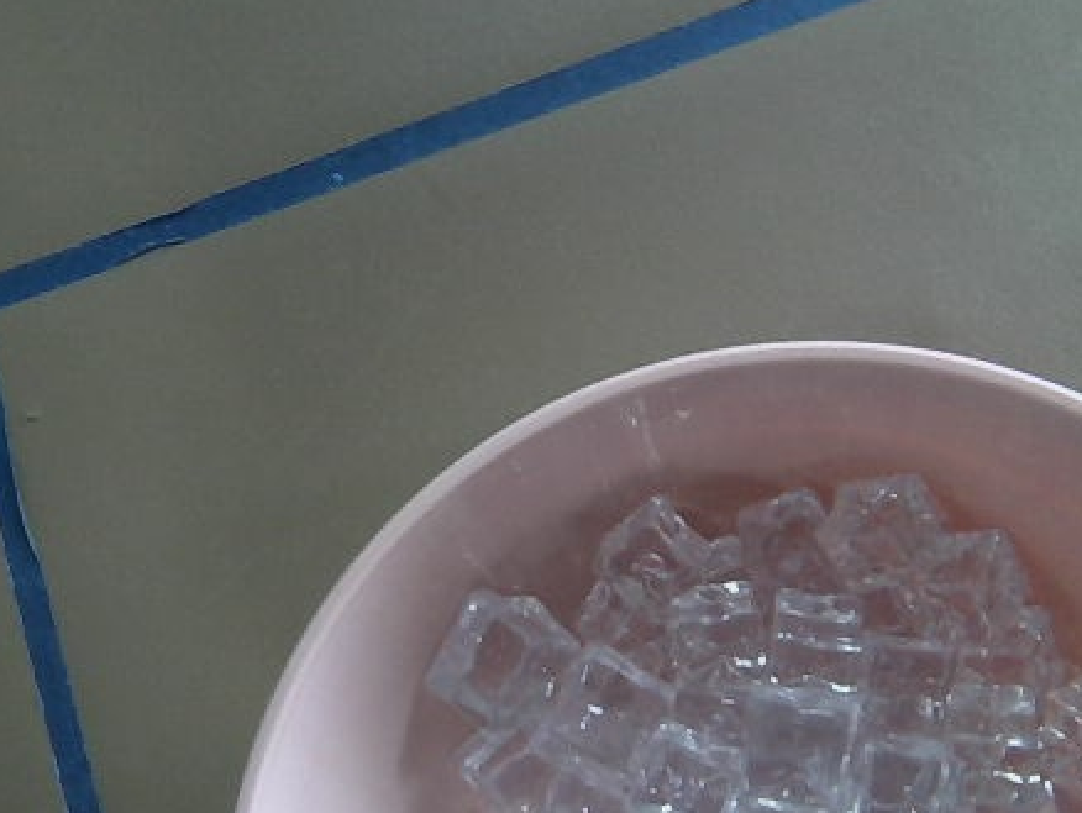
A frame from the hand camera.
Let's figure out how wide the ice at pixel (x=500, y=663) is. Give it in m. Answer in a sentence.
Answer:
My estimate is 0.03 metres.
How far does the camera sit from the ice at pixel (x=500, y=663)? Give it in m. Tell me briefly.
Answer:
Estimated at 0.25 metres.
